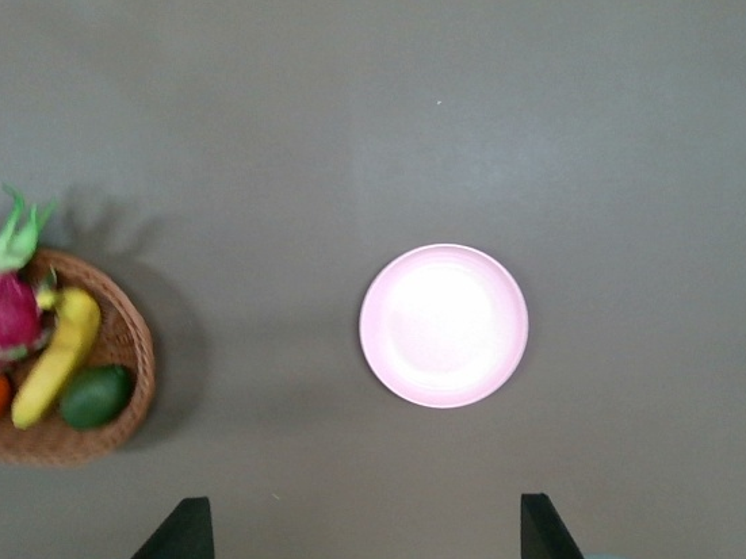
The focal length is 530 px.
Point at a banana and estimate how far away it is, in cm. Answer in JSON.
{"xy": [77, 310], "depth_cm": 55.6}
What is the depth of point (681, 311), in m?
0.644
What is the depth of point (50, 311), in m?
0.589
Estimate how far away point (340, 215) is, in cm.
61.8
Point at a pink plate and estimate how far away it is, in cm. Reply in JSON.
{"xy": [444, 310], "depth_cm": 63.2}
